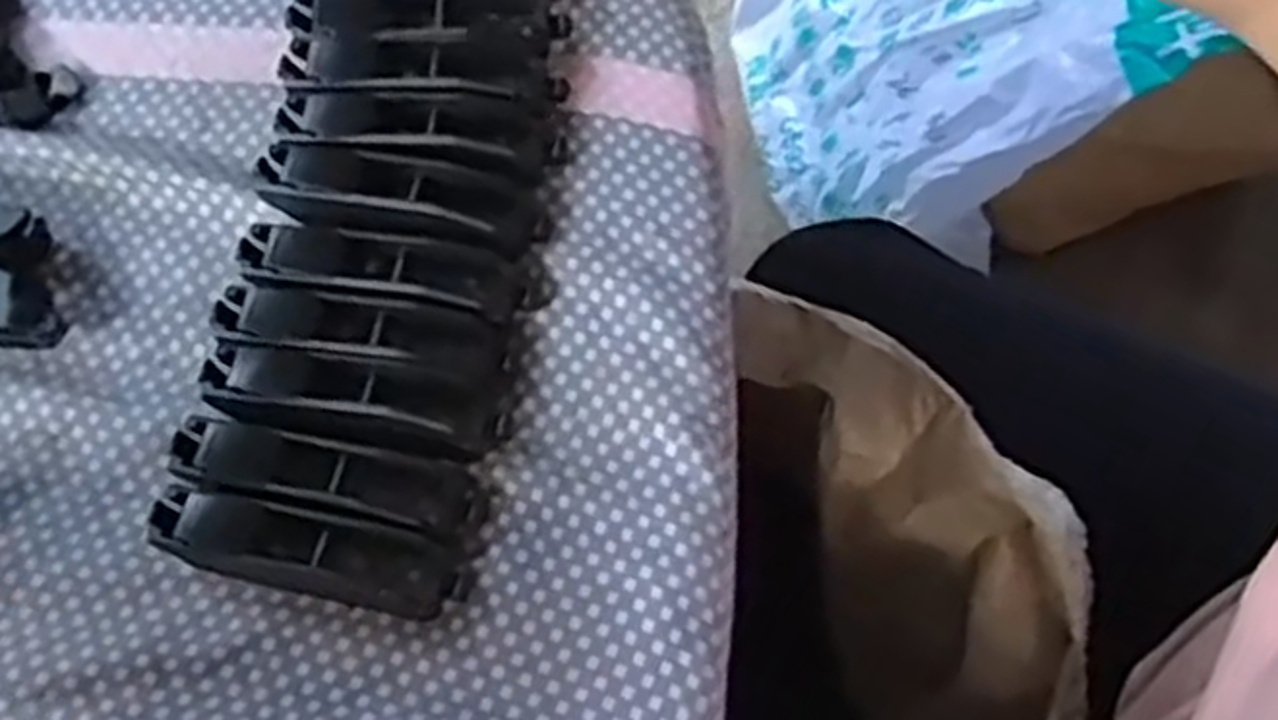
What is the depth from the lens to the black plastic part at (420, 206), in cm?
34.1
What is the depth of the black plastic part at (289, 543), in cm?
31.0
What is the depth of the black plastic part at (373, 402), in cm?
32.2
